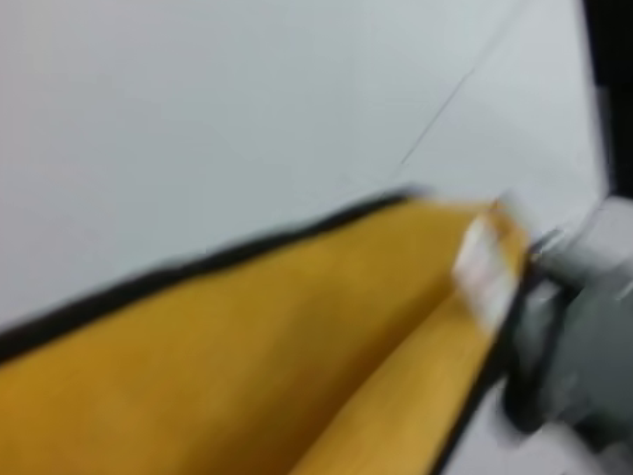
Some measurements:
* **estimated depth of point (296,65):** 66.0cm.
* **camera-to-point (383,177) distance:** 78.2cm.
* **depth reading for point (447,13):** 80.7cm.
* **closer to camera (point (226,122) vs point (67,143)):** Point (67,143).
